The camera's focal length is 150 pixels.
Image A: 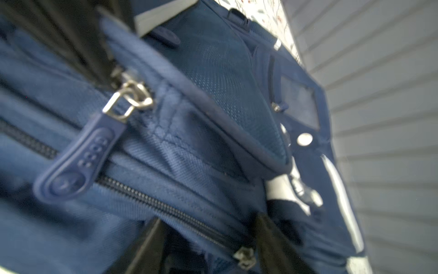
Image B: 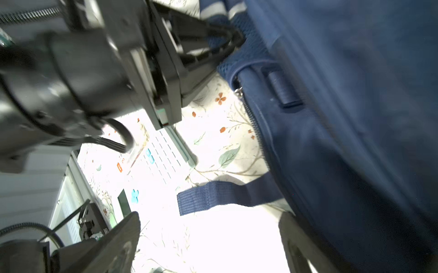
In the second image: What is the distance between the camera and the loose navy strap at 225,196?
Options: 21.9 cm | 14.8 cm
14.8 cm

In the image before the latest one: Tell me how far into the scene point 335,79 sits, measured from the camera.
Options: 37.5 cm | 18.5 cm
37.5 cm

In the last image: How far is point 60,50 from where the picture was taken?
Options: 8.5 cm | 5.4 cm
8.5 cm

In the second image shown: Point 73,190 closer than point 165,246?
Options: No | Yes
No

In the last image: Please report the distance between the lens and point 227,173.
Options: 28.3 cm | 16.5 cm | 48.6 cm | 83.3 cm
16.5 cm

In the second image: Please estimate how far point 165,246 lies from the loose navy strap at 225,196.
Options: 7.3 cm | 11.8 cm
11.8 cm

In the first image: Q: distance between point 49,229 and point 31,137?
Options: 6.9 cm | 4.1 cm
4.1 cm

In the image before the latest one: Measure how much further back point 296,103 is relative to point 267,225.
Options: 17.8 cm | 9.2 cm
17.8 cm

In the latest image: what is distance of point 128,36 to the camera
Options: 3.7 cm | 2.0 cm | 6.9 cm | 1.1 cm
6.9 cm

